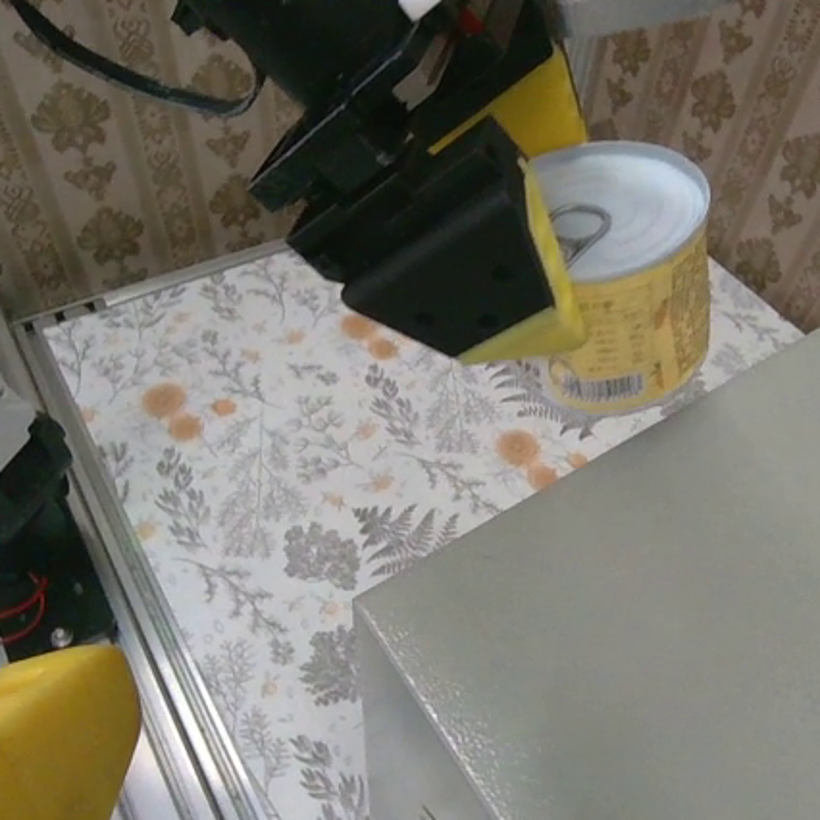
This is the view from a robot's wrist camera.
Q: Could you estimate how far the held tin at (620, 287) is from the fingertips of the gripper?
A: about 5.8in
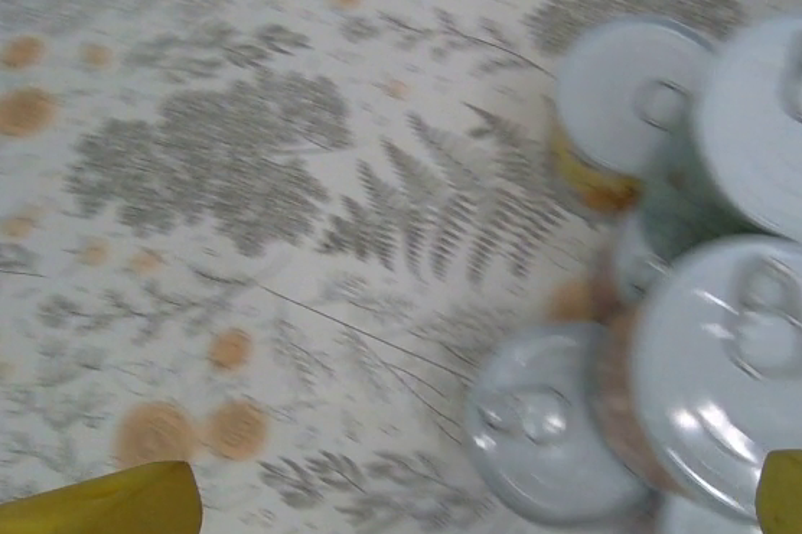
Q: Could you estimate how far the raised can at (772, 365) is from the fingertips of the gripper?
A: about 3.7in
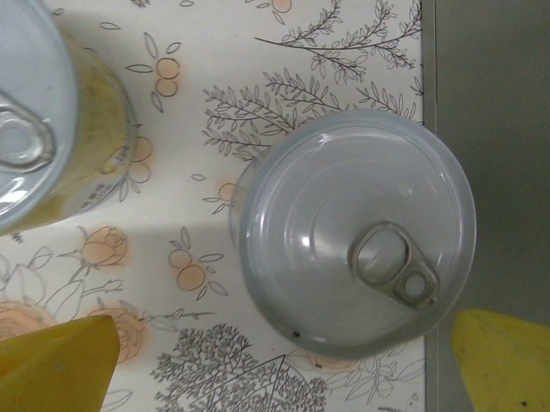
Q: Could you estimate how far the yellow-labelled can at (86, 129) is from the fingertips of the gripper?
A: about 3.0in
